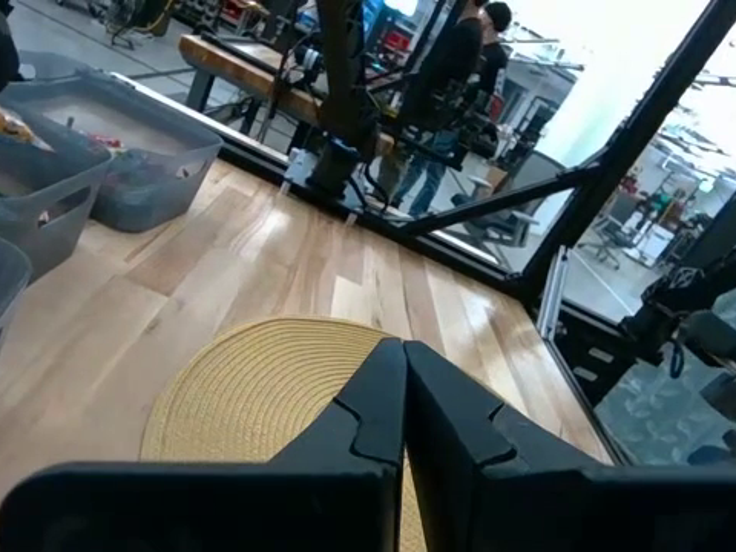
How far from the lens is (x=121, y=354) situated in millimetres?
317

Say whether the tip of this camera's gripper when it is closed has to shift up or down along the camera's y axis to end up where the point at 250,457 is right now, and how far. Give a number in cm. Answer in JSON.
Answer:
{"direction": "down", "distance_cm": 8.8}

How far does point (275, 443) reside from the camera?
0.312 metres

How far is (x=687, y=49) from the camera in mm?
701

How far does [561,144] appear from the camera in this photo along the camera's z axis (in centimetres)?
389.1

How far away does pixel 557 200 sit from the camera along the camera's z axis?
32.66 inches

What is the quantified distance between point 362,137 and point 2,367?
0.536 m

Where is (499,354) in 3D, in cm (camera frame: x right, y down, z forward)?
(15.6, 9.4, 59.2)

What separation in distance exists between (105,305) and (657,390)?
2.776 meters

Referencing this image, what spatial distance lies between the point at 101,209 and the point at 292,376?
22.4 cm

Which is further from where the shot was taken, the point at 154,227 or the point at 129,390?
the point at 154,227

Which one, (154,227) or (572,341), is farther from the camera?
(572,341)

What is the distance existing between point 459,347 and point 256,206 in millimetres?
309

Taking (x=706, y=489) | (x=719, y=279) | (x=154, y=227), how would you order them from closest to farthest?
(x=706, y=489)
(x=154, y=227)
(x=719, y=279)

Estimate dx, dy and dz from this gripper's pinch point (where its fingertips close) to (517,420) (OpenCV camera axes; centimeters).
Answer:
(1.1, 0.0, -4.2)

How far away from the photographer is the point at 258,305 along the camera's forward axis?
1.447 ft

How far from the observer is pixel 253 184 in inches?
27.66

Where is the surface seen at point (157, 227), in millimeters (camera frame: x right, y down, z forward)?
(-204, -47, 476)

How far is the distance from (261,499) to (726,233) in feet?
8.477

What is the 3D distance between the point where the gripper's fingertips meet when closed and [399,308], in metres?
0.466

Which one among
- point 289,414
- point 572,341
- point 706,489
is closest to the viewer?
point 706,489

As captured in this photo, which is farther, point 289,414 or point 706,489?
point 289,414

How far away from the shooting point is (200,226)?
52.0cm

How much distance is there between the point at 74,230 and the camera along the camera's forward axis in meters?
0.361

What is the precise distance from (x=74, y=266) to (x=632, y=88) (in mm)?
4213

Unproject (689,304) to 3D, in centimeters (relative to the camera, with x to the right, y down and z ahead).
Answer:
(50.4, 4.5, 77.7)

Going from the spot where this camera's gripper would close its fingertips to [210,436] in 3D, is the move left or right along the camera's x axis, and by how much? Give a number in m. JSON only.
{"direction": "left", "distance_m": 0.103}
